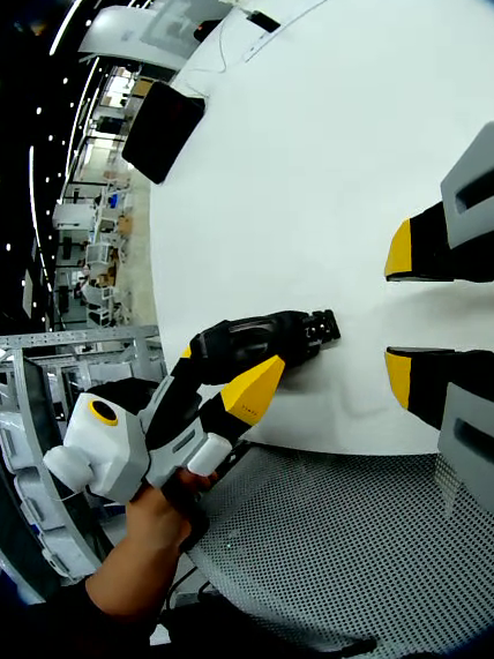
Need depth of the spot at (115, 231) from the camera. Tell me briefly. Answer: The camera is 362.2 centimetres from the spot at (115, 231).
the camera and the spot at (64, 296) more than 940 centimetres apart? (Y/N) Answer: N.
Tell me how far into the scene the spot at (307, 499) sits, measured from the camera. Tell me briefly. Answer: Maybe 19.1 centimetres.
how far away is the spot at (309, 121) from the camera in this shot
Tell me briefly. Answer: 16.7 centimetres from the camera.
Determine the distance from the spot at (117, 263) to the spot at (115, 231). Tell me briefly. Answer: That's roughly 65.1 centimetres.
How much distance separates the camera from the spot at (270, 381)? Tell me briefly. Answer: Approximately 16.4 centimetres.
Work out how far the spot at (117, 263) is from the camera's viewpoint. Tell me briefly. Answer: It's about 404.0 centimetres away.
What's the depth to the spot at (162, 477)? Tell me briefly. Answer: Roughly 14.1 centimetres from the viewpoint.
